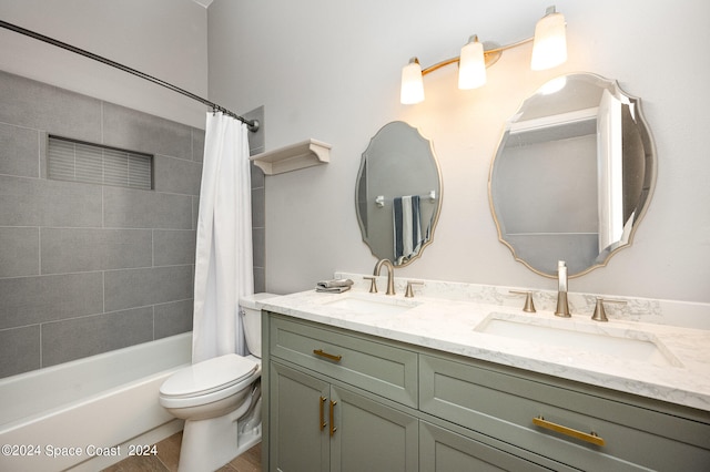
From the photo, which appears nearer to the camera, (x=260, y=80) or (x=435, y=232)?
(x=435, y=232)

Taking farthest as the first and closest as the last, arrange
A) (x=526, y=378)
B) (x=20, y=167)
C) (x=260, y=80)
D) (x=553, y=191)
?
1. (x=260, y=80)
2. (x=20, y=167)
3. (x=553, y=191)
4. (x=526, y=378)

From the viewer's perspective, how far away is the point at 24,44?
1.76 metres

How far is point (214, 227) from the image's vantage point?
196cm

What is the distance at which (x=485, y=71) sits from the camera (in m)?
1.28

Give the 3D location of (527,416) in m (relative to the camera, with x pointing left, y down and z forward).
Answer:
(-0.44, 0.46, 0.76)

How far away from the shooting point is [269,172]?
2.18 meters

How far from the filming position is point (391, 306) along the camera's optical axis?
1461 mm

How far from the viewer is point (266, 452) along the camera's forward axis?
1.37 m

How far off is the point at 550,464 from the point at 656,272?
0.76 metres

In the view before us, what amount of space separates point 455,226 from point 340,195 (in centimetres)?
74

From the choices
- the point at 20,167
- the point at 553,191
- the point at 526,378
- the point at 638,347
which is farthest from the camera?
the point at 20,167

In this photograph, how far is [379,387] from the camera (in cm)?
101

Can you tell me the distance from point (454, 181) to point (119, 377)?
8.27ft

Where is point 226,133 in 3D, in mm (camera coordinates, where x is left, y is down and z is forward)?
(888, -711, 2051)

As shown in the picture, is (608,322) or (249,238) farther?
(249,238)

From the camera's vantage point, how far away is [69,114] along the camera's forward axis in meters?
1.88

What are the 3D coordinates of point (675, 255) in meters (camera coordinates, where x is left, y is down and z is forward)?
(-1.07, 0.06, 0.99)

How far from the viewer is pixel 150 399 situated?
5.53ft

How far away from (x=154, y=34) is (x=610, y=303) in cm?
336

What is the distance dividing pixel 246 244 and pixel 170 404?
105cm

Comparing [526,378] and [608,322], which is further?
[608,322]

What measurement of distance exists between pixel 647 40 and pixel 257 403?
2508 mm
